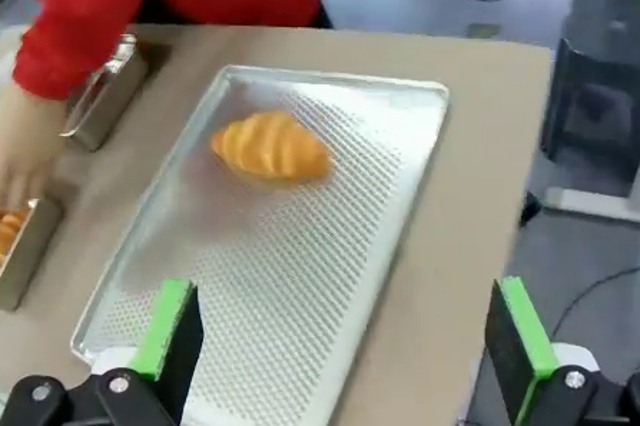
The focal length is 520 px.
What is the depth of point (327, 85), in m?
0.605
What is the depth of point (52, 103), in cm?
49.0
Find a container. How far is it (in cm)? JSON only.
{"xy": [100, 102], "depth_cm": 65.0}
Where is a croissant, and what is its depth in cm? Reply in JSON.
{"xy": [268, 145], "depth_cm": 52.0}
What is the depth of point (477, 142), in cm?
50.0
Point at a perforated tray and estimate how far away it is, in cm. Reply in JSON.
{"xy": [288, 262], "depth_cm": 48.7}
